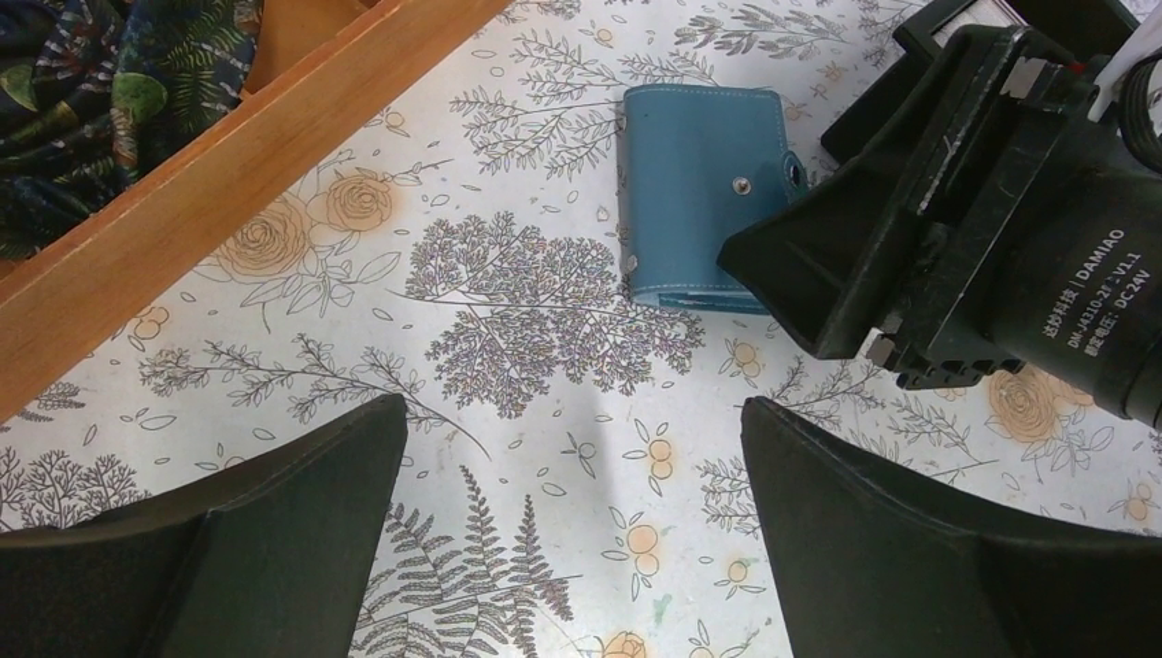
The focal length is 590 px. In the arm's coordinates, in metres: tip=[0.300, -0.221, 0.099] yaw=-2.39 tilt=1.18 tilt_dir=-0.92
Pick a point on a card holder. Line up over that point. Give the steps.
Card holder: at (715, 174)
Going straight down, the gripper lands at: (527, 448)
Offset right in the image ≈ 0.080 m
Offset up in the image ≈ 0.122 m
Image right, in the arm's axes = (cos(yaw), sin(yaw)) = (cos(-2.39), sin(-2.39)) = (-0.731, -0.683)
Image up, in the arm's axes = (-sin(yaw), cos(yaw)) = (0.683, -0.731)
Move = offset right × image right + offset up × image up = 0.080 × (-0.731, -0.683) + 0.122 × (0.683, -0.731) = (0.025, -0.144) m
Target = tip + move = (0.300, -0.221) + (0.025, -0.144) = (0.325, -0.365) m
Distance to move = √(0.025² + (-0.144)²) = 0.146 m
Lined up before moving (within 0.02 m)? 0.146 ≥ 0.02, so no
